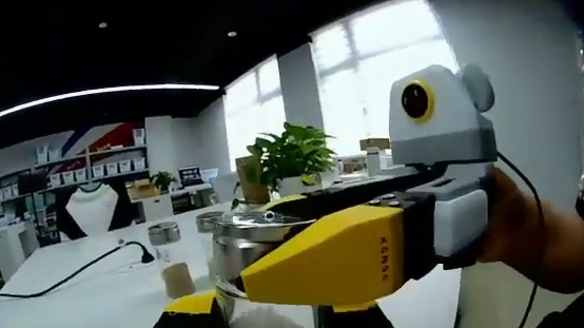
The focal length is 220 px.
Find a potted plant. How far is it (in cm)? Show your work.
Location: (293, 156)
Edges: (261, 169), (327, 146)
Apparent size = √((327 − 261)² + (169 − 146)²) = 70 px
Actual size ≈ 30.6 cm
Depth = focal length × actual size ÷ apparent size = 220 × 30.6 ÷ 70 = 96.2 cm
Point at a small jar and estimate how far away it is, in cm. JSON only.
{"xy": [164, 233], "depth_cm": 31.4}
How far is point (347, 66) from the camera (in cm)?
223.3
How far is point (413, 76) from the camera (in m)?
0.108
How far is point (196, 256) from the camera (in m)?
0.516
